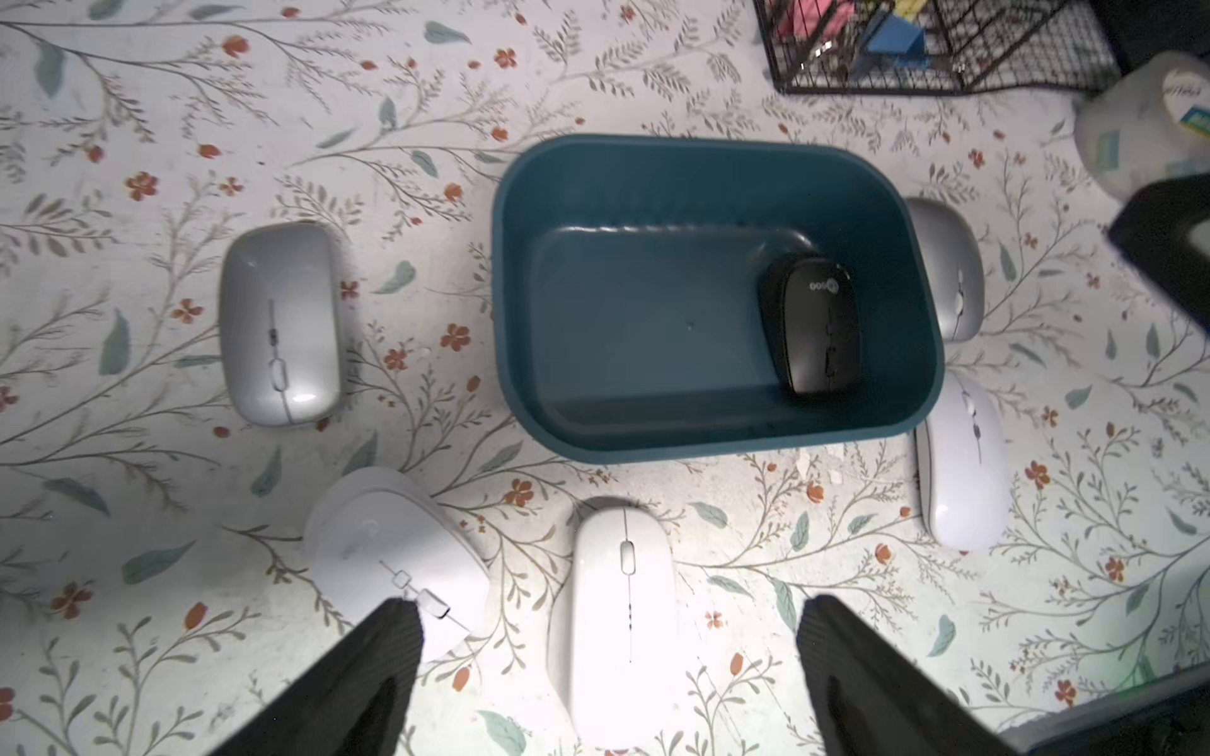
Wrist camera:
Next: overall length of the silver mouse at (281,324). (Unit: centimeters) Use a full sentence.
In the real world, the longest dimension of the silver mouse at (281,324) is about 10.6 centimeters.

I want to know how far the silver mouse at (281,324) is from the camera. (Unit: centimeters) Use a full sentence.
The camera is separated from the silver mouse at (281,324) by 22.0 centimeters.

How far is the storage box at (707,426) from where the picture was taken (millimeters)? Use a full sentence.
The storage box at (707,426) sits 267 millimeters from the camera.

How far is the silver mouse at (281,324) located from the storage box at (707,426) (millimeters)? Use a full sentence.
Between the silver mouse at (281,324) and the storage box at (707,426), the distance is 243 millimeters.

